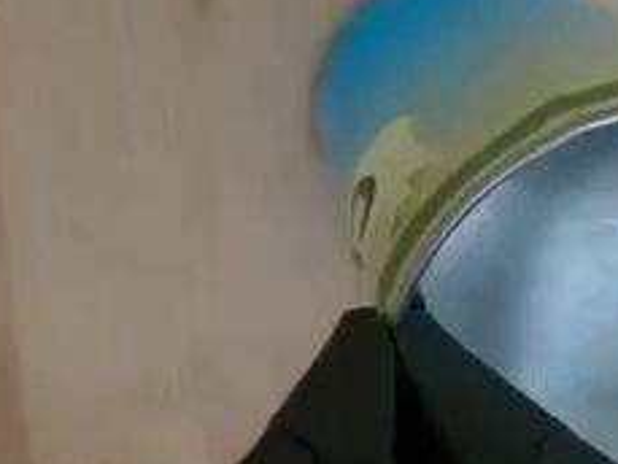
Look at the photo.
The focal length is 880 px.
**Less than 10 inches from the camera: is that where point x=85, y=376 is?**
Yes.

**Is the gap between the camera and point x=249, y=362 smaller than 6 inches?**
No.

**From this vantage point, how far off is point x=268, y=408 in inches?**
About 8.7 inches.

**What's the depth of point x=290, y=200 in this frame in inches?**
About 7.8 inches.

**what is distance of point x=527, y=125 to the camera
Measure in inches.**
About 4.2 inches.

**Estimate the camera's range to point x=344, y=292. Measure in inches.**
About 8.3 inches.

